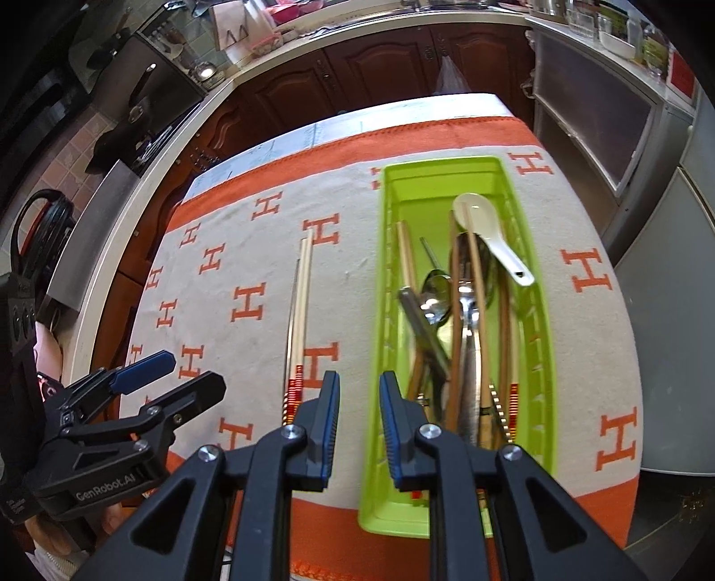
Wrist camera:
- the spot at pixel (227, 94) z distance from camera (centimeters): 64
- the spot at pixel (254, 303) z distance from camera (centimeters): 29
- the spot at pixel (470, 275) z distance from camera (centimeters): 20
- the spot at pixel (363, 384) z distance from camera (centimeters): 22
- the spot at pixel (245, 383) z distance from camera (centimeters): 25
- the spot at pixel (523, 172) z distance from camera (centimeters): 24
